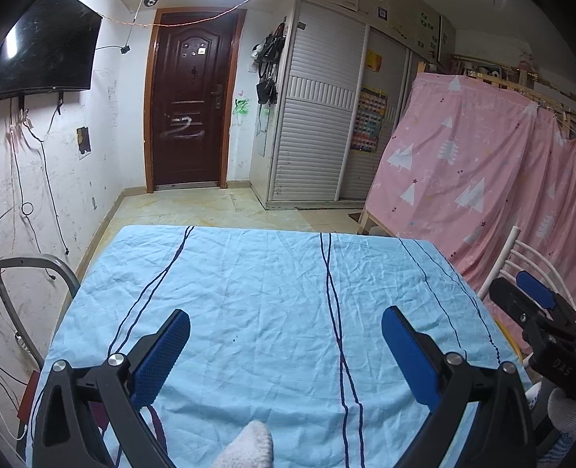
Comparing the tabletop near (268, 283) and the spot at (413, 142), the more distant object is the spot at (413, 142).
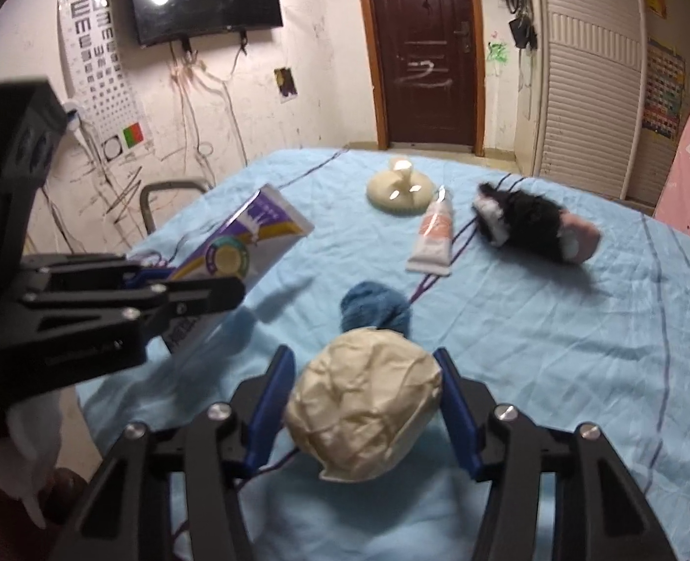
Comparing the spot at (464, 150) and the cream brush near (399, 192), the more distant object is the spot at (464, 150).
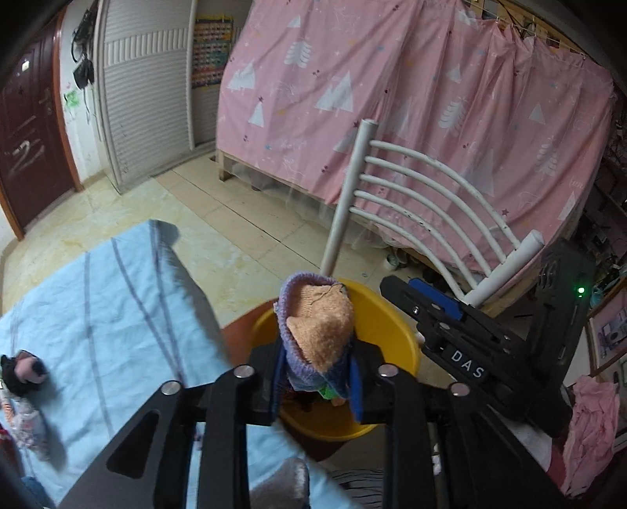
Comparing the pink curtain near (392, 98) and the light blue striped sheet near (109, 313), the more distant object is the pink curtain.
